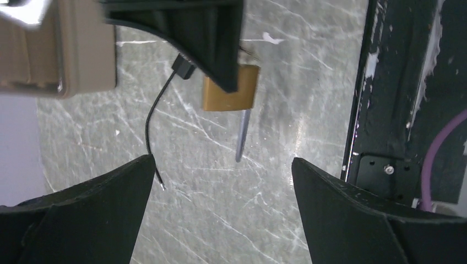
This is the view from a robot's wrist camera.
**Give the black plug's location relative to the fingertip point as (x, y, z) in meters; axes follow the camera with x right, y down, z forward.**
(-0.074, -0.125, 0.242)

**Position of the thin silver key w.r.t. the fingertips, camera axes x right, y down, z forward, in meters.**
(0.021, -0.040, 0.118)

